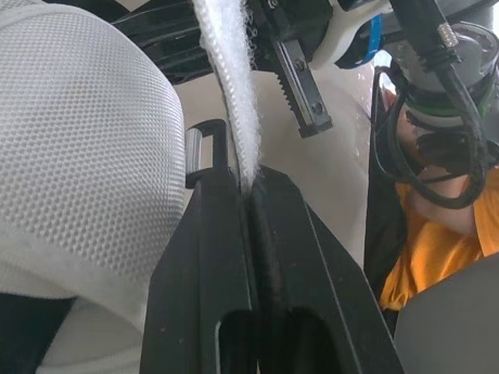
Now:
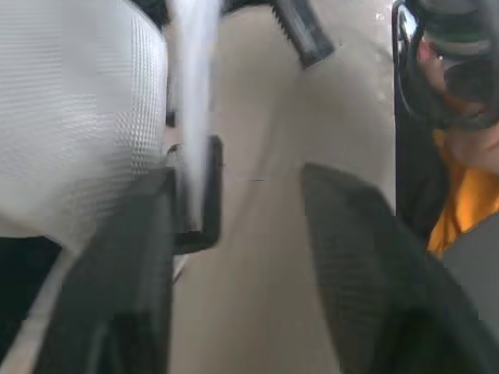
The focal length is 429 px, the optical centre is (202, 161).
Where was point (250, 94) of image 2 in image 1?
hidden
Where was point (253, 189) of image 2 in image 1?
hidden
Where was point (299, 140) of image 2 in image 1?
hidden
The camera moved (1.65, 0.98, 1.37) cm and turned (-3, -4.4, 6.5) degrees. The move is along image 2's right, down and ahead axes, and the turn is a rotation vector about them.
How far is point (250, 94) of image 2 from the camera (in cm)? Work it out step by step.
Match in image 1: hidden, so can't triangulate
Depth ≈ 25.0 cm
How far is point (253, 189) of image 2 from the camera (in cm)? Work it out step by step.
Match in image 1: hidden, so can't triangulate
Depth ≈ 21.8 cm
